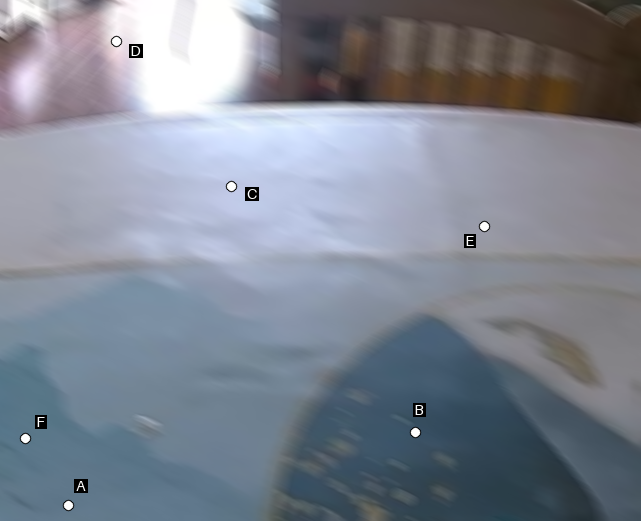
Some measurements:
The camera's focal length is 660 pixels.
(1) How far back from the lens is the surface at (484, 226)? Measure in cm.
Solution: 31.5
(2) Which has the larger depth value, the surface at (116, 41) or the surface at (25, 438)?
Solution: surface at (116, 41)
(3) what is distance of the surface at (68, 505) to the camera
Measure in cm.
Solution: 18.8
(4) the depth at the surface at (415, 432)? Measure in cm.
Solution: 21.0
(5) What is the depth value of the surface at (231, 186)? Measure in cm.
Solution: 34.9
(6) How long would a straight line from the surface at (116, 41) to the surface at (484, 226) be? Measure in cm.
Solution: 354.9
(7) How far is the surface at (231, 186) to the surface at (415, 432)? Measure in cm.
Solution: 18.6
